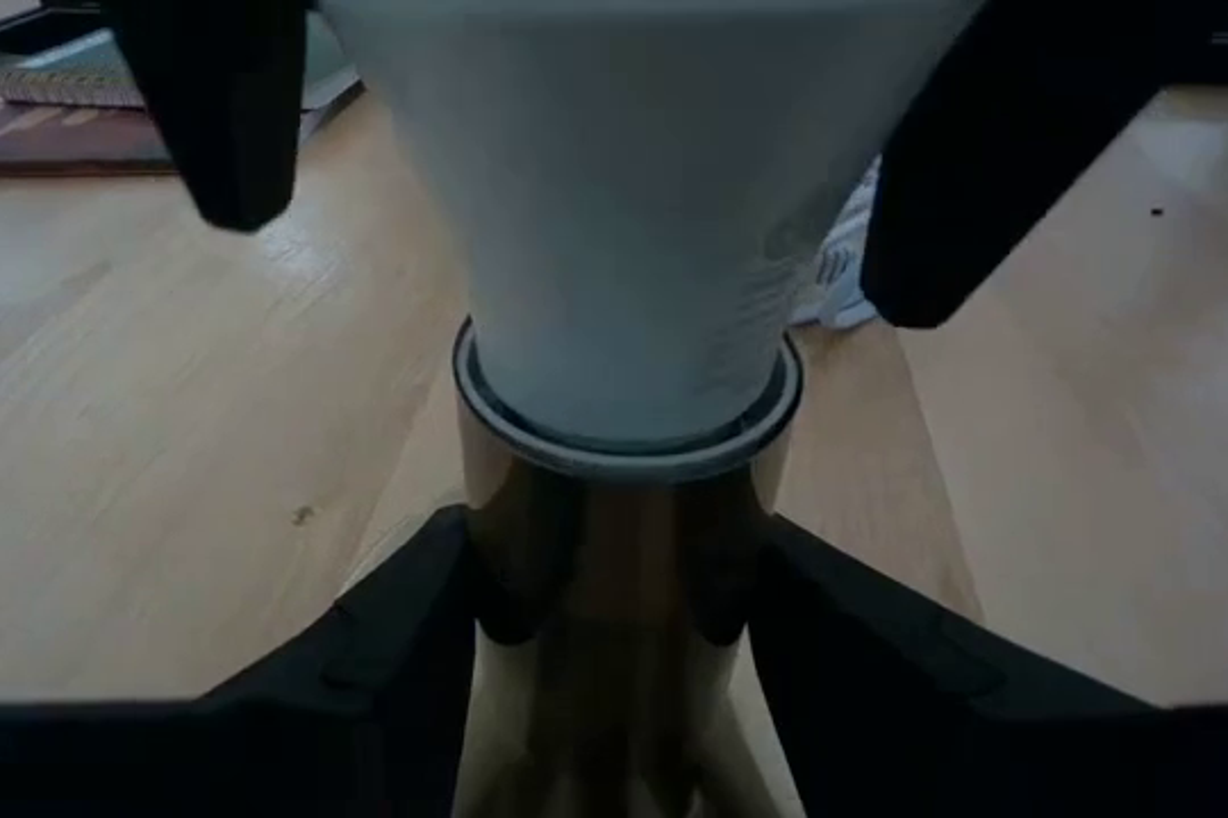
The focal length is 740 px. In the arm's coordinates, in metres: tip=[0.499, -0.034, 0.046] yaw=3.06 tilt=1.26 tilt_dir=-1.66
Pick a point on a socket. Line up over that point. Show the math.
Socket: at (615, 546)
Spot straight below the gripper: (593, 709)
Error right in the picture ≈ -0.002 m
Error up in the picture ≈ -0.023 m, ignoring height (the point only appears above the landing spot because of the viewpoint)
Picture right, in the arm's axes = (cos(yaw), sin(yaw)) = (cos(3.06), sin(3.06)) = (-0.997, 0.082)
Picture up, in the arm's axes = (-sin(yaw), cos(yaw)) = (-0.082, -0.997)
Move = error right × picture right + error up × picture up = -0.002 × (-0.997, 0.082) + (-0.023) × (-0.082, -0.997) = (0.004, 0.023) m
New position = tip + move = (0.499, -0.034) + (0.004, 0.023) = (0.503, -0.011) m
Length of the move = √(0.004² + 0.023²) = 0.023 m
Already lined up (within 0.02 m)? 0.023 ≥ 0.02, so no
